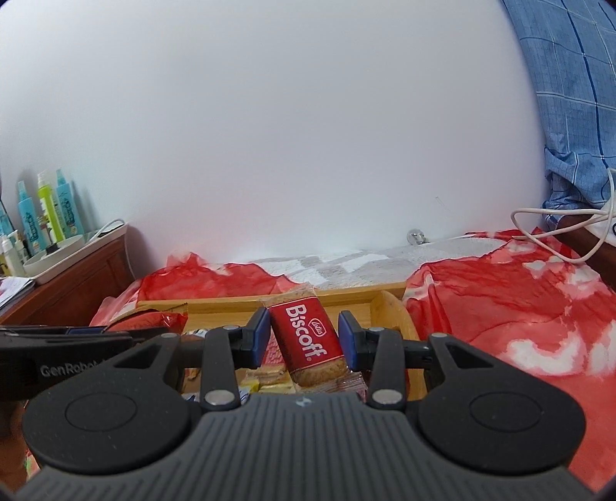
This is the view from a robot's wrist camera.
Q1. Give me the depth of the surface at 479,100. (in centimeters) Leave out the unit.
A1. 42.1

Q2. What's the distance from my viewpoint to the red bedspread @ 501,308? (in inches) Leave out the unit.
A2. 10.3

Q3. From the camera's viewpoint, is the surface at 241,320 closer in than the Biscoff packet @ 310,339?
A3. no

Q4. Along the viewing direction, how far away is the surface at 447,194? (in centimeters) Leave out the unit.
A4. 50.4

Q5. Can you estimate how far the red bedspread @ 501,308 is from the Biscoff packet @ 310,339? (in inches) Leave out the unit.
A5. 10.0

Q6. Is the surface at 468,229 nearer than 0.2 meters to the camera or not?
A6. no

